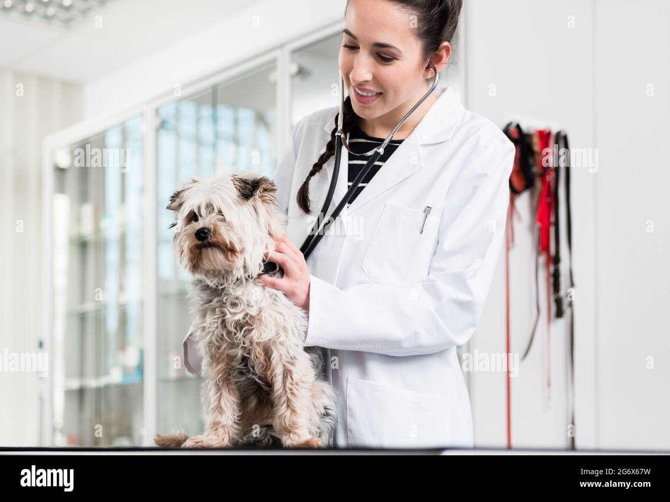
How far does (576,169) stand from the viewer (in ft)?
9.35

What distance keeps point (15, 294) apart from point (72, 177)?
1006mm

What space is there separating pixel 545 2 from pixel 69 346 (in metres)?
3.55

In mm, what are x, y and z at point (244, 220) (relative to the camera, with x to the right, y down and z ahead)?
(-120, -41, 877)

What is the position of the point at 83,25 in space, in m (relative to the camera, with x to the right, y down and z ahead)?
(-1.54, -1.38, 4.03)

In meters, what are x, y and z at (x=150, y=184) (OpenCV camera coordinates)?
(-0.99, -0.35, 3.53)

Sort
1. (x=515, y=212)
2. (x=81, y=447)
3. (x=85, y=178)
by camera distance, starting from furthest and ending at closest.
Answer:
(x=85, y=178)
(x=515, y=212)
(x=81, y=447)

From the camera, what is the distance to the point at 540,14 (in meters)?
2.67

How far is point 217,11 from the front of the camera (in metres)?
3.56

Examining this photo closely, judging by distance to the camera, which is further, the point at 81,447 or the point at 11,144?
the point at 11,144

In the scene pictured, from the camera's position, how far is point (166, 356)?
361 cm

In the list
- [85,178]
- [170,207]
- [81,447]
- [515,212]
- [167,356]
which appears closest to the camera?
[81,447]

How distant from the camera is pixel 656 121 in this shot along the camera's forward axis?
111 inches

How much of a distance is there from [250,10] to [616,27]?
178cm

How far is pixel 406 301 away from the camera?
959 millimetres

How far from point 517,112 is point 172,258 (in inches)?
78.6

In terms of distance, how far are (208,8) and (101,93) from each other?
1.64 meters

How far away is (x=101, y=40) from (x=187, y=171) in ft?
4.27

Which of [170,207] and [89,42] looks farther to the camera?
[89,42]

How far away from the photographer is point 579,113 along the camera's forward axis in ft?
9.38

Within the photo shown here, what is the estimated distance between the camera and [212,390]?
2.94ft

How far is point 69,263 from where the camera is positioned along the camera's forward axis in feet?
14.7

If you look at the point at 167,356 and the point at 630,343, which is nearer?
the point at 630,343
